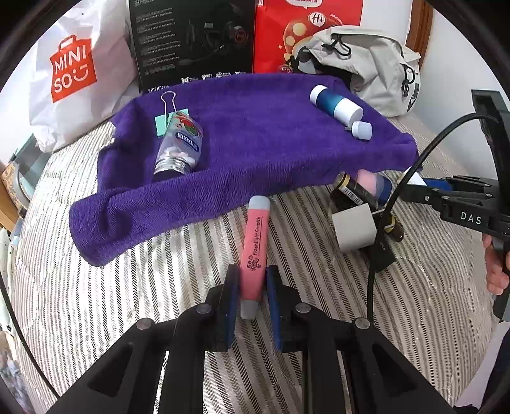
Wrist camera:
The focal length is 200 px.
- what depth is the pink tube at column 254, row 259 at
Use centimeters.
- I'd say 12.2 centimeters.
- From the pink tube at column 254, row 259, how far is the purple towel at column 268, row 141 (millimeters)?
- About 130 millimeters, straight-line.
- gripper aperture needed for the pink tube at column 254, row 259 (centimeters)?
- Roughly 1.6 centimeters.
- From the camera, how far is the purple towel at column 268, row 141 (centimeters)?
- Looks like 19.3 centimeters.
